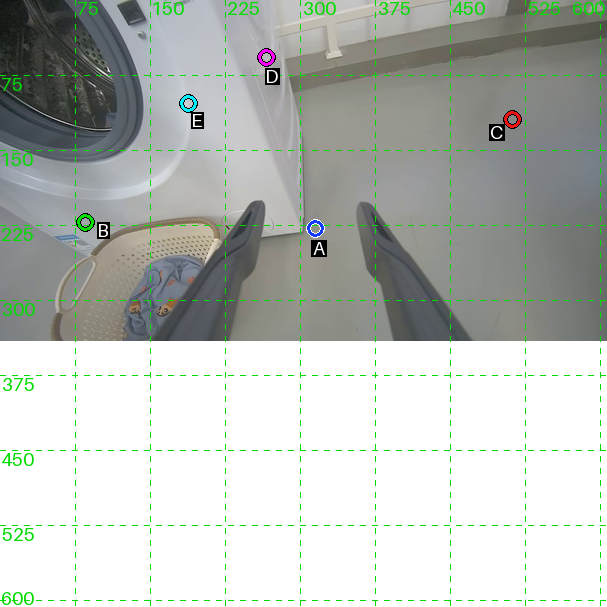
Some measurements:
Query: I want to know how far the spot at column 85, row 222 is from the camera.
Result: Roughly 478 mm.
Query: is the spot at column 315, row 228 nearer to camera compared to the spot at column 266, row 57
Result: no
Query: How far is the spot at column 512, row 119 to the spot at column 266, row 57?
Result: It comes to 689 mm.
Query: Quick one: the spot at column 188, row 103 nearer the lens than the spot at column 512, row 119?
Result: yes
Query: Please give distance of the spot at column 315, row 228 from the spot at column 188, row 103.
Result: ~367 mm
